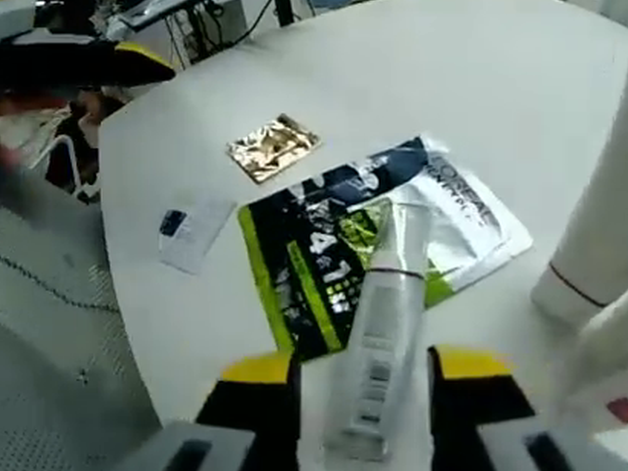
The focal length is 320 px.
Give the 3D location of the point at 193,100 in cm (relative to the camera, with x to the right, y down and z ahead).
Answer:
(-15.9, -16.5, 36.1)

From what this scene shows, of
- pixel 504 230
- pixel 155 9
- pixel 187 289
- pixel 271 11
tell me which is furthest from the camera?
pixel 271 11

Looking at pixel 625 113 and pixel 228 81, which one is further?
pixel 228 81

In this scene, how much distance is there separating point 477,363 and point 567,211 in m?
0.15

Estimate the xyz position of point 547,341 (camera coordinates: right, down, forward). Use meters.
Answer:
(0.117, 0.059, 0.127)

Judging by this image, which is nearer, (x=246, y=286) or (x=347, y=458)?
(x=347, y=458)

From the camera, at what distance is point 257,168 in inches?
9.72

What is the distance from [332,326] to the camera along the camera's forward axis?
0.16 m

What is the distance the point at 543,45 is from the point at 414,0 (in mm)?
308

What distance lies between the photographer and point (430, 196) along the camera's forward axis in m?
0.19

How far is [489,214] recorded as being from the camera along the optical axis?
7.01 inches

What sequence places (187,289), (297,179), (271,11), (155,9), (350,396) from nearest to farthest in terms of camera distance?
(350,396) → (187,289) → (297,179) → (155,9) → (271,11)

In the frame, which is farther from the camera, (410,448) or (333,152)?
(333,152)

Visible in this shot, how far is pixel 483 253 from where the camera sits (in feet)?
0.54

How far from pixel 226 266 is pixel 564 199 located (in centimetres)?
23.4

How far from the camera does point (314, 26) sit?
0.46m

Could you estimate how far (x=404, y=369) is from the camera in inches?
4.50

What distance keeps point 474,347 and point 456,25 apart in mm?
486

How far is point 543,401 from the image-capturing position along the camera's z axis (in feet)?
0.36

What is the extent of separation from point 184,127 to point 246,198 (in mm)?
159

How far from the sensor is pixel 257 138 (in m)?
0.27

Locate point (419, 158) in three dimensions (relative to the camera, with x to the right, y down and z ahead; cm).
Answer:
(7.5, -5.5, 21.6)

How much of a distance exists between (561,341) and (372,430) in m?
0.11
